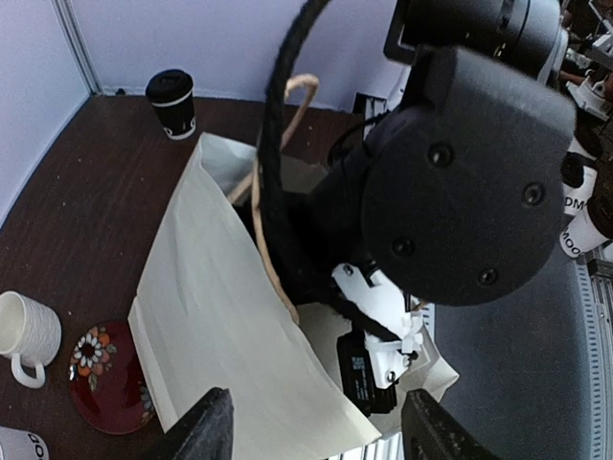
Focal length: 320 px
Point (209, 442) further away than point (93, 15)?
No.

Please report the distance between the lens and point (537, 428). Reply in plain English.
Maybe 35.0 centimeters.

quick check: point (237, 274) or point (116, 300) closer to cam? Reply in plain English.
Point (237, 274) is nearer the lens.

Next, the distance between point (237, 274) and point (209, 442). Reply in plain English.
About 10.4 centimeters apart.

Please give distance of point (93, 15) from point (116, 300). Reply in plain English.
About 66.3 centimeters.

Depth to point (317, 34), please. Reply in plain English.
54.5 centimeters.

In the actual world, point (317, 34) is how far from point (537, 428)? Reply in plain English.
Around 78.9 centimeters, point to point.

